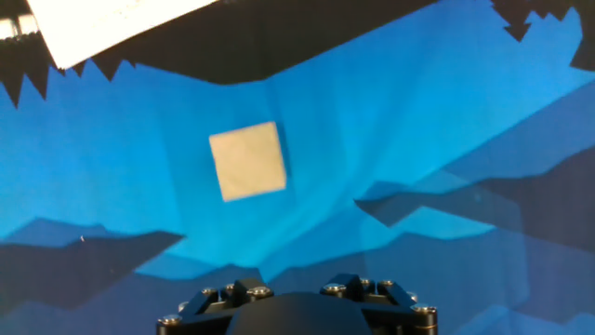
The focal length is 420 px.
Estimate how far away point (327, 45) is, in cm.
42.1
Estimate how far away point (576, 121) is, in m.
0.431
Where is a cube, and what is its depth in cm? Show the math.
Position in the image: (246, 147)
Opposite edges: (241, 128), (256, 194)
Size in pixels = sqrt((256 - 241)^2 + (194 - 128)^2) = 68 px
Physical size: about 6.1 cm
Depth = focal length * physical size / size in pixels = 420 * 6.1 / 68 = 37.7 cm
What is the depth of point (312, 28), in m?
0.419
